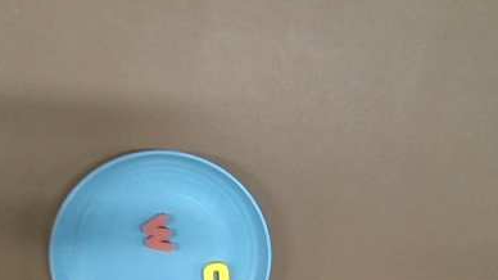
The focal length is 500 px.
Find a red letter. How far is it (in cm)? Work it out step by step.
Pixel: (158, 233)
Edge pixels: (154, 215), (159, 251)
Span in pixels = √((159 − 154)² + (251 − 215)²) = 36 px
Actual span ≈ 3.3 cm
Distance from the camera = focal length × actual span / span in pixels = 500 × 3.3 / 36 = 45.8 cm
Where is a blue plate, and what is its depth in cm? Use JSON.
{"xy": [93, 279], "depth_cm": 46.7}
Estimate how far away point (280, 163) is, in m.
0.454
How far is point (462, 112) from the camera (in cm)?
45.0
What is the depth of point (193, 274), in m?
0.473
